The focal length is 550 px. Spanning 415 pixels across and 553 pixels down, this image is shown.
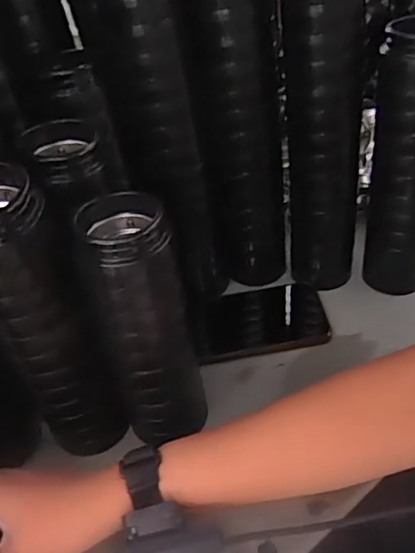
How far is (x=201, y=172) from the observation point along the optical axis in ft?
1.589

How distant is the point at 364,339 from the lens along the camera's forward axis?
0.503 meters

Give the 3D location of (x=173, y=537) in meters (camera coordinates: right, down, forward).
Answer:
(-0.021, 0.160, 0.326)

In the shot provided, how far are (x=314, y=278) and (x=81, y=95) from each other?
0.275 m

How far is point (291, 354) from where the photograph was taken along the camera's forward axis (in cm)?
49.8

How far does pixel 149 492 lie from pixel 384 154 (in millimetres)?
317

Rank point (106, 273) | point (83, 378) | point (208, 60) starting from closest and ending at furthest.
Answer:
point (106, 273)
point (83, 378)
point (208, 60)

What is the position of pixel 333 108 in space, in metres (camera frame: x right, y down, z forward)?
(0.100, -0.132, 0.440)

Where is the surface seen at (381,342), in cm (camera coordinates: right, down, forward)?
(16.1, 6.1, 50.0)

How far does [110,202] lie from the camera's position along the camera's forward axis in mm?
358

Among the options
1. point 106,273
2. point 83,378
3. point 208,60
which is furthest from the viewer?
point 208,60

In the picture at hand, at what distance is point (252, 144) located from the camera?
47.2cm

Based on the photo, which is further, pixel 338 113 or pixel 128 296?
pixel 338 113

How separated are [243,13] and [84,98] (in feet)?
0.434

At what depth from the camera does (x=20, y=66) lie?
0.423 m

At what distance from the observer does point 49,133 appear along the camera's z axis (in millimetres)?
395

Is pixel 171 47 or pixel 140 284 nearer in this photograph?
pixel 140 284

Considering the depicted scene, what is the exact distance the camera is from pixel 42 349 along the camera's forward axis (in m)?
0.352

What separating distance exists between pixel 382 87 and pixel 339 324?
0.214 metres

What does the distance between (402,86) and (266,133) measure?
11.2cm

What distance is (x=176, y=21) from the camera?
1.331 feet

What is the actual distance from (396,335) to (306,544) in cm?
21.3

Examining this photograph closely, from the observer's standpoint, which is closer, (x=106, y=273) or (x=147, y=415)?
(x=106, y=273)
